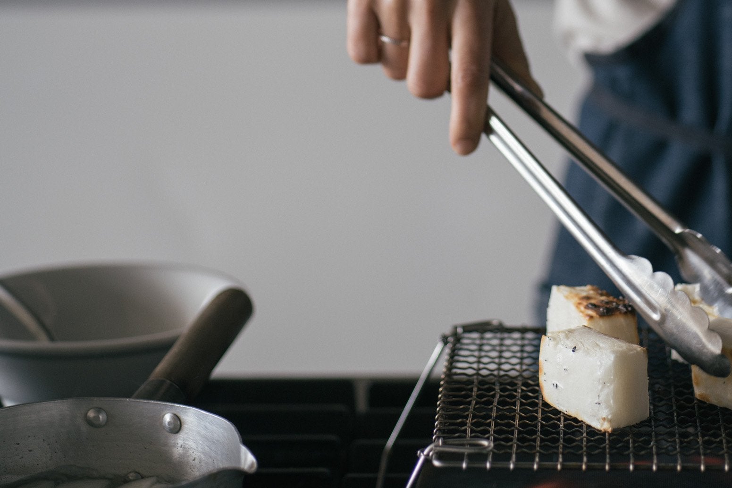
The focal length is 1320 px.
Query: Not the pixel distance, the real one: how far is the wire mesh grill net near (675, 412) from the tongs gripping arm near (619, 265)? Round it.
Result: 7 cm
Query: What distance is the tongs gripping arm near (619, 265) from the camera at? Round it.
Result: 61 cm
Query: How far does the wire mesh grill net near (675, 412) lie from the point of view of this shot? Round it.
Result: 61 cm
